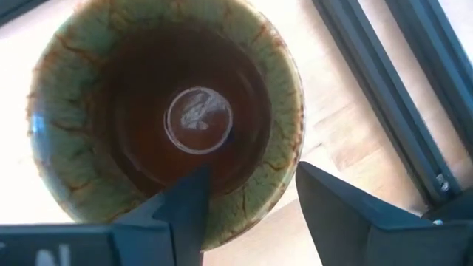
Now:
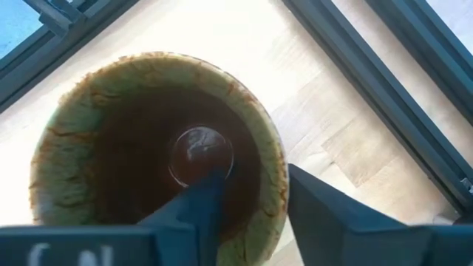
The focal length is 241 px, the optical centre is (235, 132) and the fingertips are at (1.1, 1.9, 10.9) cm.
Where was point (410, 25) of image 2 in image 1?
[418, 21]
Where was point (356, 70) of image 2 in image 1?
[360, 57]
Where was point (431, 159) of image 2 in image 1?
[414, 153]
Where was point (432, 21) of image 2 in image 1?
[440, 21]
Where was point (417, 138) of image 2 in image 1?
[405, 132]
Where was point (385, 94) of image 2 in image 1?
[382, 84]
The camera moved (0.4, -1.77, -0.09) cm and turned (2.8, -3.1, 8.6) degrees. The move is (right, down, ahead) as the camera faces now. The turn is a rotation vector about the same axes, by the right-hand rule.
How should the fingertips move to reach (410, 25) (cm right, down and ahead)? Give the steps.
Match in image 1: (418, 21)
Lens distortion: small
Corrected for the turn = (418, 21) rotated by (-2.8, 3.1, -8.6) degrees = (416, 3)
Parallax in y = 3 − 25 = -22 px
Pixels from centre = 3 − 132 = -129 px
Depth = (focal length × move down − pixels from centre × move ahead) ÷ parallax = (241 × (-1.77) − (-129) × (-0.09)) ÷ (-22) = (-426.57 − 11.61) ÷ (-22) = -438.18 ÷ (-22) = 19.9 cm
Right of the camera ≈ 14.6 cm
Down from the camera ≈ -9.0 cm
Offset = (right, down, depth) − fingertips = (14.6, -9.0, 19.9) − (1.1, 1.9, 10.9) = (13.5, -10.9, 9.0) cm
Is that point where the fingertips would close? no
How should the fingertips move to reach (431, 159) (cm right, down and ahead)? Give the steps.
Match in image 1: (414, 153)
Lens distortion: small
Corrected for the turn = (414, 153) rotated by (-2.8, 3.1, -8.6) degrees = (438, 137)
Parallax in y = 137 − 159 = -22 px
Pixels from centre = 137 − 132 = 5 px
Depth = (focal length × move down − pixels from centre × move ahead) ÷ parallax = (241 × (-1.77) − 5 × (-0.09)) ÷ (-22) = (-426.57 − (-0.45)) ÷ (-22) = -426.12 ÷ (-22) = 19.4 cm
Right of the camera ≈ 16.0 cm
Down from the camera ≈ 2.2 cm
Offset = (right, down, depth) − fingertips = (16.0, 2.2, 19.4) − (1.1, 1.9, 10.9) = (14.9, 0.3, 8.5) cm
Is that point where the fingertips would close? no
